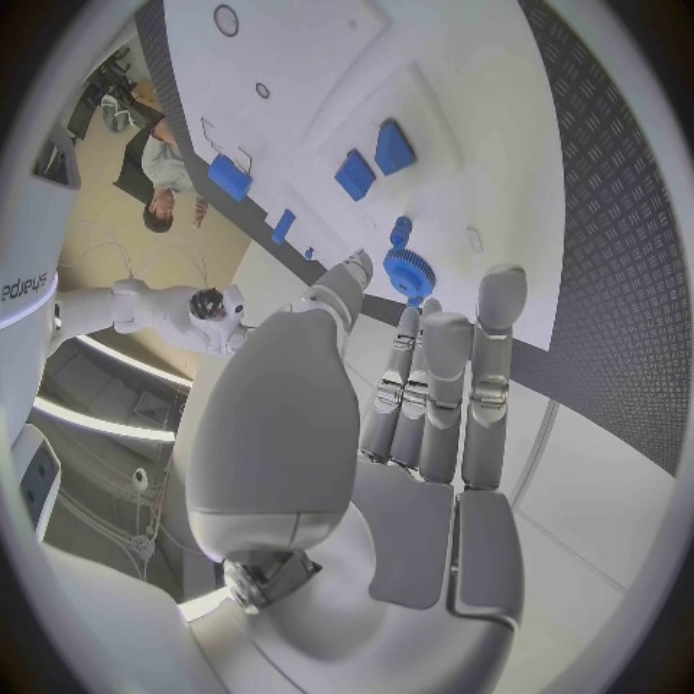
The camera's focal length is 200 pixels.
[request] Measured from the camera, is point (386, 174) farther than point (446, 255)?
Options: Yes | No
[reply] No
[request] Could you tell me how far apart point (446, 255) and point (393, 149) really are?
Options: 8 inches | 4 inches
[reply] 4 inches
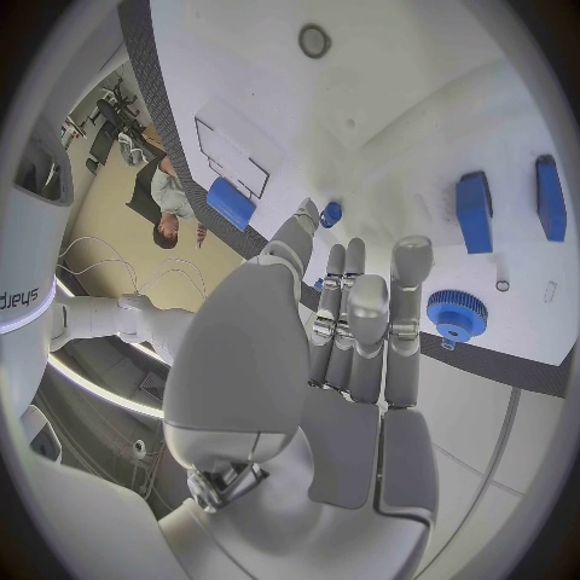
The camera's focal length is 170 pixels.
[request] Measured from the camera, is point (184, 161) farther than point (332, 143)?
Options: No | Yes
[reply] Yes
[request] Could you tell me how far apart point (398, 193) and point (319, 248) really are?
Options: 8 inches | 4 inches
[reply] 4 inches
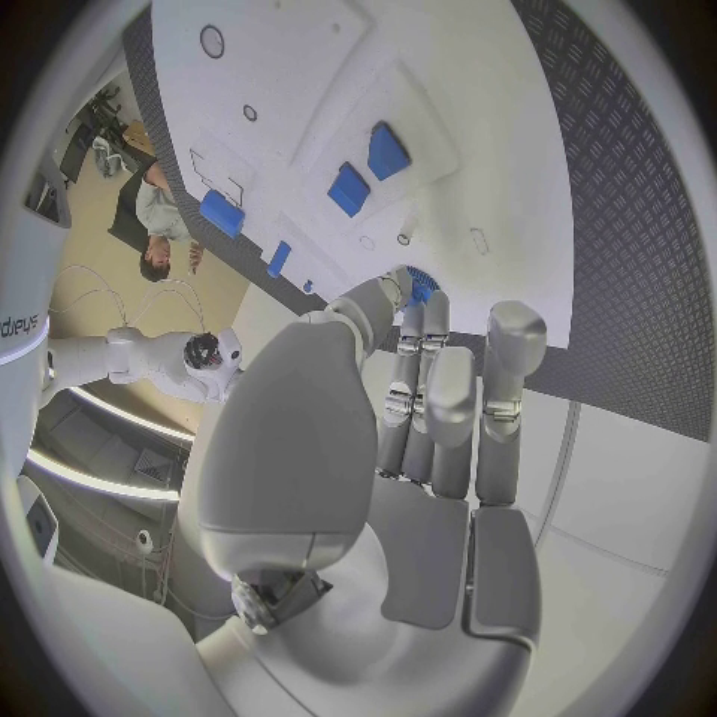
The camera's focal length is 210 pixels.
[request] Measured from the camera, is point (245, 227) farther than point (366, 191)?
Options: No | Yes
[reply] Yes
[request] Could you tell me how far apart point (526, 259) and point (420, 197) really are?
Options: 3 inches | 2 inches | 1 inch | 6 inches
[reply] 3 inches
